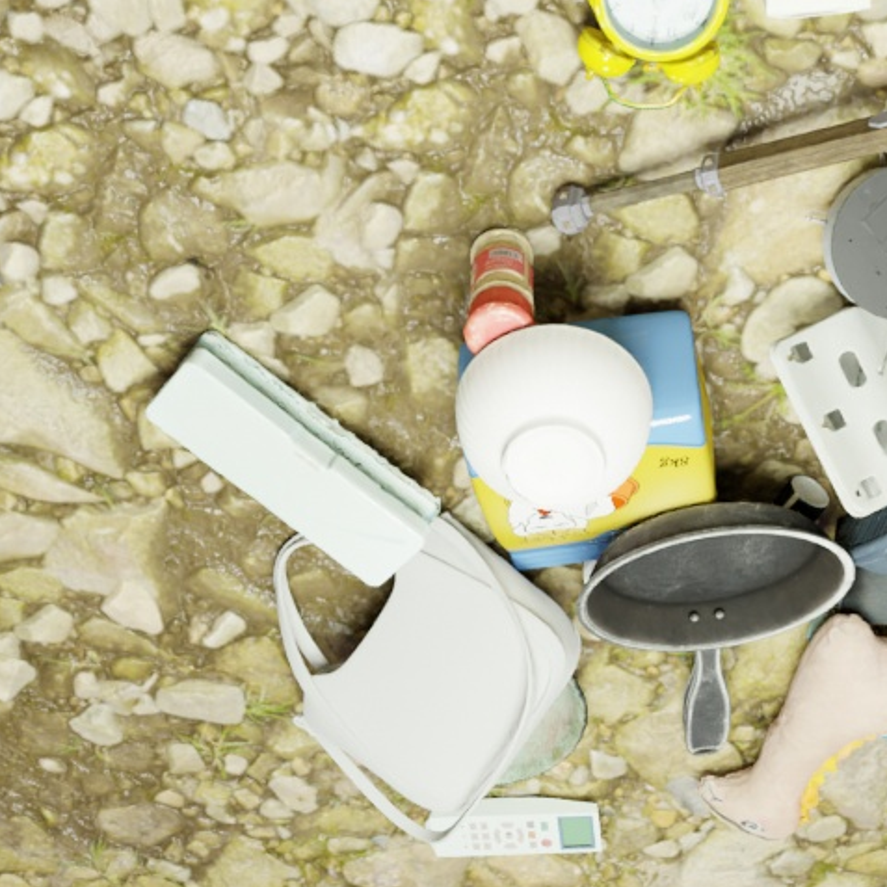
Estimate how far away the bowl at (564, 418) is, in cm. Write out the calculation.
Opposite edges: (454, 415), (651, 415)
Physical size ≈ 11.5 cm
Size in pixels = 651 - 454 = 197 px
Focal length ≈ 1710 px
Distance = focal length · physical size / size in pixels = 1710 · 11.5 / 197 = 99.8 cm
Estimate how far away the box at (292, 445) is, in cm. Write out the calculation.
Opposite edges: (176, 371), (418, 552)
Physical size ≈ 20.1 cm
Size in pixels = √((418 - 176)² + (552 - 371)²) = 302 px
Distance = focal length · physical size / size in pixels = 1710 · 20.1 / 302 = 113.8 cm
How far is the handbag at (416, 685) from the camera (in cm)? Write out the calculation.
Opposite edges: (443, 513), (445, 856)
Physical size ≈ 24.3 cm
Size in pixels = √((445 - 443)² + (856 - 513)²) = 343 px
Distance = focal length · physical size / size in pixels = 1710 · 24.3 / 343 = 121.1 cm
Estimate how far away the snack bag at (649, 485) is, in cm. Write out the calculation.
Opposite edges: (586, 320), (586, 562)
Physical size ≈ 16.2 cm
Size in pixels = 562 - 320 = 242 px
Distance = focal length · physical size / size in pixels = 1710 · 16.2 / 242 = 114.5 cm
